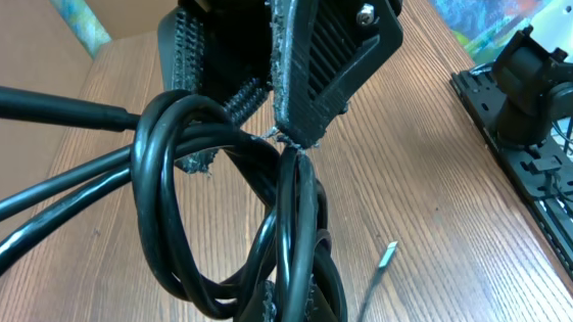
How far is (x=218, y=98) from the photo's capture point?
0.174 m

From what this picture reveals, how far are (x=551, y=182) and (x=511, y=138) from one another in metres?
0.070

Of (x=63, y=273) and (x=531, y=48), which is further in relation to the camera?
(x=63, y=273)

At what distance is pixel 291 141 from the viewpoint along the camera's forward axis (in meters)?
0.104

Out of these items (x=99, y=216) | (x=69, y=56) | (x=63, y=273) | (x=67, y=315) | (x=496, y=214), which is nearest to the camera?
(x=496, y=214)

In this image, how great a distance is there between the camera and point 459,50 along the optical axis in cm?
60.0

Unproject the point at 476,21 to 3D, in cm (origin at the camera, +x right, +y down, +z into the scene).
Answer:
(52.2, -38.1, 90.4)

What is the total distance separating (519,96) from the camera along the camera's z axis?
1.204 feet

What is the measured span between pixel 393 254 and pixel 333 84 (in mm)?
352

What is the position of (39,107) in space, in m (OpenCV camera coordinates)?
(-0.052, -0.011, 0.070)

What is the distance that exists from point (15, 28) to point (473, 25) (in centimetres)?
107.2

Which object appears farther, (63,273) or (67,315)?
(63,273)

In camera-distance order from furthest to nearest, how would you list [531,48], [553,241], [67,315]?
[67,315] → [553,241] → [531,48]

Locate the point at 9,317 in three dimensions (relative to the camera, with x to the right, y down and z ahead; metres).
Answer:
(-0.387, 0.219, 0.461)

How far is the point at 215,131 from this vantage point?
10.1cm

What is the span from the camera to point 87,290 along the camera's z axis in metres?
0.462

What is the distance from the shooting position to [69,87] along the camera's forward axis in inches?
28.83

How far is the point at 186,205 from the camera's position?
0.514 m

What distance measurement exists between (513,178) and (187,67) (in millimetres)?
449

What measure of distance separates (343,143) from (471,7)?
0.653m

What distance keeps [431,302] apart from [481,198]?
0.157m

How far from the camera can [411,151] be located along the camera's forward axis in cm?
49.6
